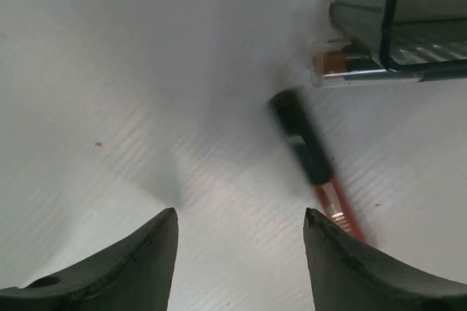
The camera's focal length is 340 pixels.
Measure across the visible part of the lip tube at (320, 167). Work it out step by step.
Physical span ≈ 1.2 cm
Edges: (305, 175), (330, 163)
Apparent span = √((330 − 305)² + (175 − 163)²) = 28 px
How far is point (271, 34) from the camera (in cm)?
11.9
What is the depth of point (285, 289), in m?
0.188
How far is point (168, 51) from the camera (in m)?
0.120
